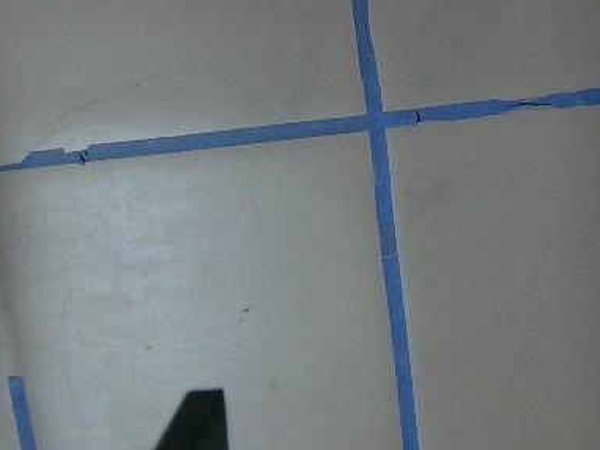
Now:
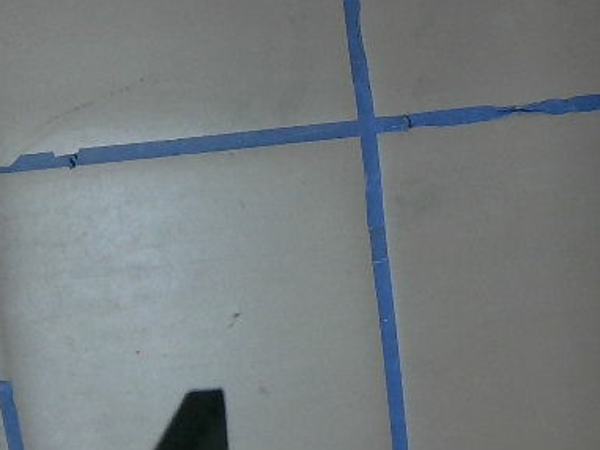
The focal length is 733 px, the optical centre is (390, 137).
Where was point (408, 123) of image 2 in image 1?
[417, 117]
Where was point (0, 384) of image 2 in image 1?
[12, 380]
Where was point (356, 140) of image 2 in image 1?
[365, 135]
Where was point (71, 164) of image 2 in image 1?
[81, 160]
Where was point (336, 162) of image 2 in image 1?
[345, 157]
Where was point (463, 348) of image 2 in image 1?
[473, 342]
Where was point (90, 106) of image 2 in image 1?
[100, 102]
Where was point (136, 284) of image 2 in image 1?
[146, 279]
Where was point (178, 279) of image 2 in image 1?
[188, 274]
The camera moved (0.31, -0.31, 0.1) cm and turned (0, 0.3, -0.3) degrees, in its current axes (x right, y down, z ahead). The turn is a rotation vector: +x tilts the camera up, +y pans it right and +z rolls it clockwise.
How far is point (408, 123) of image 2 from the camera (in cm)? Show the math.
Match in image 1: (417, 117)
Lens distortion: small
Without the rotation = (417, 117) rotated by (0, -0.3, 0.3) degrees = (413, 117)
Disparity in y = 117 − 123 = -6 px, too small to triangulate
Estimated depth ≈ 44.2 cm
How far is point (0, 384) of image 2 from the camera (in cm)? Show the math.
Match in image 1: (12, 380)
Lens distortion: small
Without the rotation = (12, 380) rotated by (0, -0.3, 0.3) degrees = (6, 379)
Disparity in x = 6 − 0 = 6 px, too small to triangulate
Estimated depth ≈ 46.5 cm
